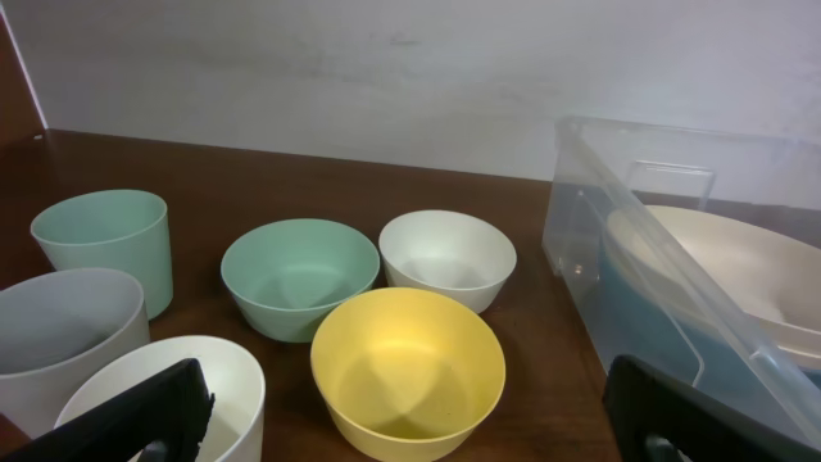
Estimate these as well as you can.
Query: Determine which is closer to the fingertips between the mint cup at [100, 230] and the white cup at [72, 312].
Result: The white cup.
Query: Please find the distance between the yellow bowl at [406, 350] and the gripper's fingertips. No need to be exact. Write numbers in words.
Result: Twenty-two centimetres.
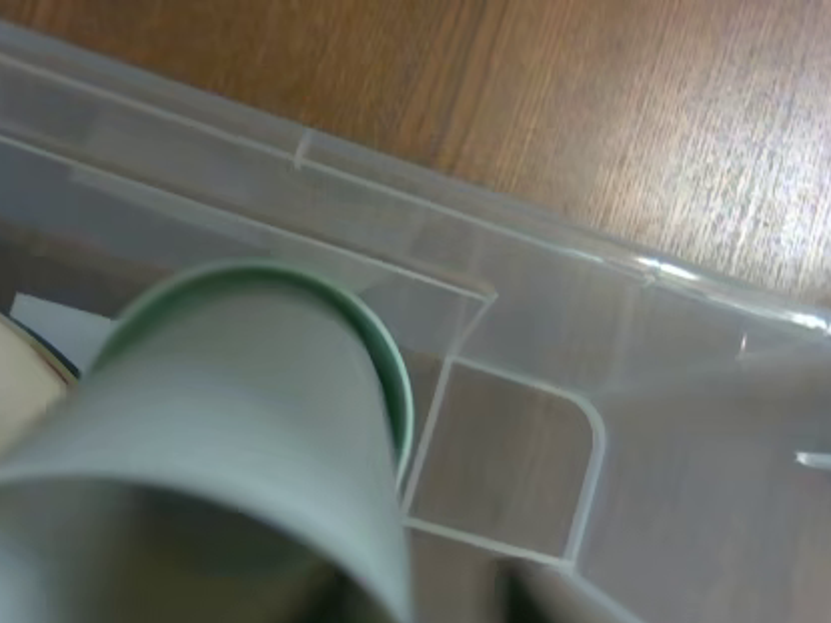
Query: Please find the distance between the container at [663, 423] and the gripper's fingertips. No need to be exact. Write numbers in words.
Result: Twenty-two centimetres.
